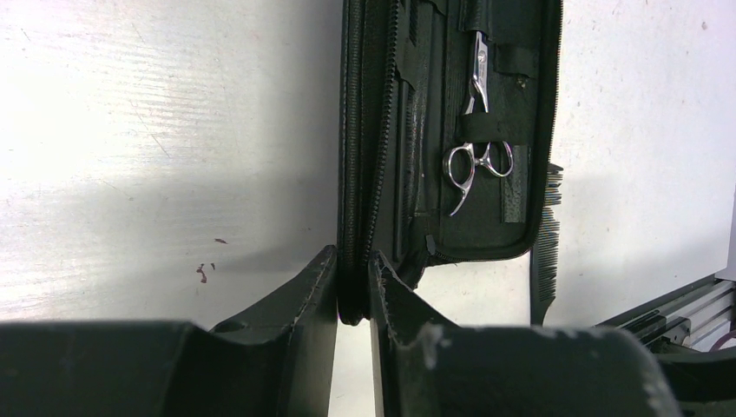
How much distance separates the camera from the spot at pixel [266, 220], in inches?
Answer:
around 7.0 in
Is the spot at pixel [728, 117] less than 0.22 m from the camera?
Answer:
no
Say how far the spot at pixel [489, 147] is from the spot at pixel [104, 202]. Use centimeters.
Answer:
around 20.6 cm
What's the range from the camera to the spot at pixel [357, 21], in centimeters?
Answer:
around 14.0 cm
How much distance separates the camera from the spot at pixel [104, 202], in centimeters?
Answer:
around 14.4 cm
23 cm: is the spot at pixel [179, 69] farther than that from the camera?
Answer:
no
